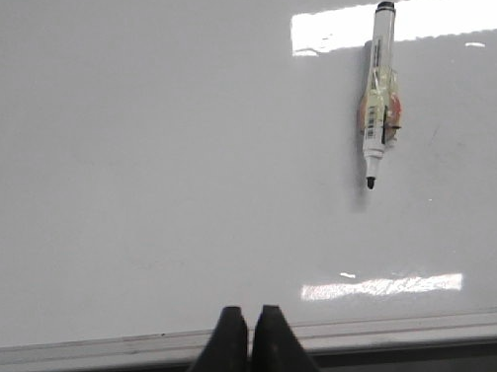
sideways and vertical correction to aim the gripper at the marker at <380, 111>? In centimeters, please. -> right by 9.4 centimetres; up by 1.3 centimetres
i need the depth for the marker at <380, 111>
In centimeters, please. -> around 33.8 centimetres
